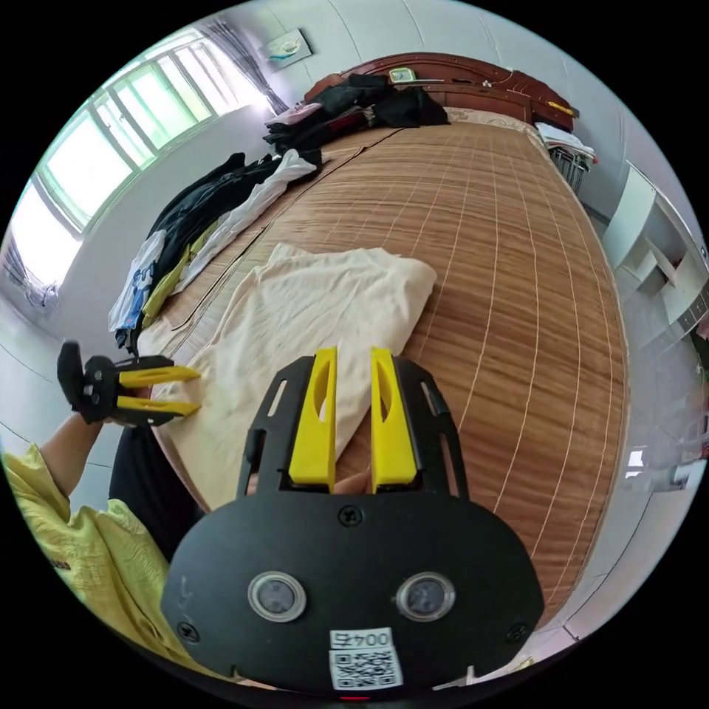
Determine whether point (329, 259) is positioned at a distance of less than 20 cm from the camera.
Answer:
Nope.
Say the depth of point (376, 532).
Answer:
4 cm.
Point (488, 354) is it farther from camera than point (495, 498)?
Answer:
Yep.
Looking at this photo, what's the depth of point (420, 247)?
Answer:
30 cm.
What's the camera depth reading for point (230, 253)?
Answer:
48 cm.
